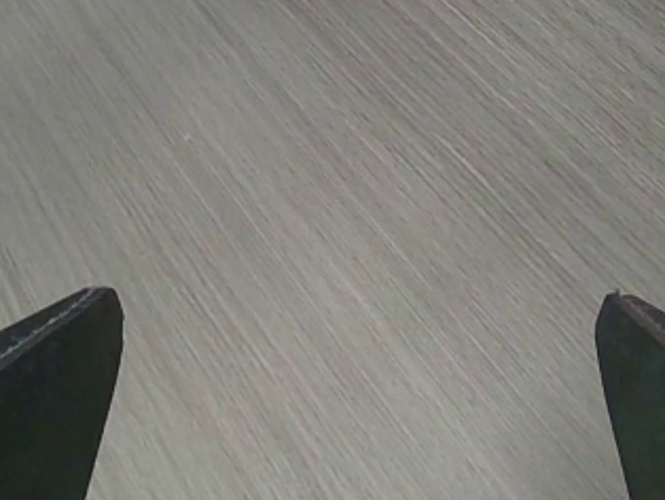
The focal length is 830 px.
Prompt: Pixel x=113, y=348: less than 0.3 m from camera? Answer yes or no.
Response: yes

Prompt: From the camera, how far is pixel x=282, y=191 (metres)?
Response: approximately 0.444 m

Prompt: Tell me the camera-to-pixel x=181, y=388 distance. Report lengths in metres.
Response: approximately 0.439 m

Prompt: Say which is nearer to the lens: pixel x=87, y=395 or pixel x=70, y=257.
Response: pixel x=87, y=395

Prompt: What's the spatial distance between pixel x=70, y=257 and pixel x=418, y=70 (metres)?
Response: approximately 0.230 m

